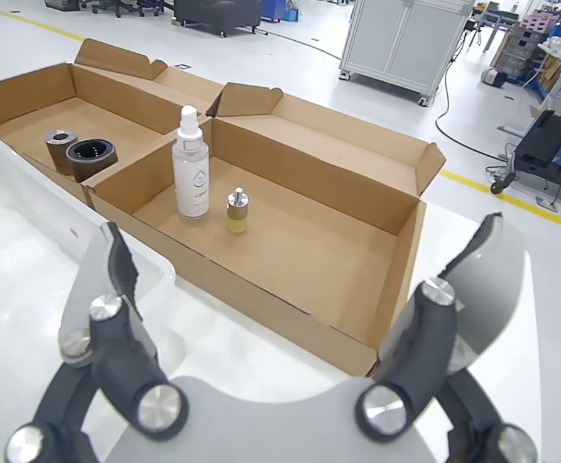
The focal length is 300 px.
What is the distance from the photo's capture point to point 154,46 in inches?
107.30

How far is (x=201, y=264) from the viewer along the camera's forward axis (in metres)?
0.275

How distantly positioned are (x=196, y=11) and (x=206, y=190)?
3.911 metres

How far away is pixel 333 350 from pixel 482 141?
2610 millimetres

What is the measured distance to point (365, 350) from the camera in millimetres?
236

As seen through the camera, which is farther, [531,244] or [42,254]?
[531,244]

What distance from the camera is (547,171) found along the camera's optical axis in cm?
172.8

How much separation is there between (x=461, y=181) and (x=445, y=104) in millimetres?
1367

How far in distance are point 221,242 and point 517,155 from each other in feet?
6.943

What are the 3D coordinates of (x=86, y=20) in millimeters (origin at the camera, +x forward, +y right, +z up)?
(3102, -2214, 2374)

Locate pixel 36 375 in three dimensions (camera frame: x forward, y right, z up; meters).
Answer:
(0.248, -0.200, -0.118)

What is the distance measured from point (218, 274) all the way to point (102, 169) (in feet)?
0.653

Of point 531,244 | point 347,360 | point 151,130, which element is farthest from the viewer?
point 531,244

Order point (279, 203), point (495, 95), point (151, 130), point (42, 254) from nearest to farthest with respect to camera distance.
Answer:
point (42, 254) < point (279, 203) < point (151, 130) < point (495, 95)

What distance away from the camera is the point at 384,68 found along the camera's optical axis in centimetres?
247.2

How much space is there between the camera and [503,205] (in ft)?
5.474

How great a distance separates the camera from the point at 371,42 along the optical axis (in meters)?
2.384

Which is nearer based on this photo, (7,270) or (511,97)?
(7,270)

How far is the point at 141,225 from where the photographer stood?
29.0 centimetres

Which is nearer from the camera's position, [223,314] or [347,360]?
[347,360]

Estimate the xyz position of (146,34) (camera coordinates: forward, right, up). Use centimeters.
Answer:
(298.6, -145.5, 208.9)

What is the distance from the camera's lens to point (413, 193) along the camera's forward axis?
388 millimetres

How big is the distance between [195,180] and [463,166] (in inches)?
81.33
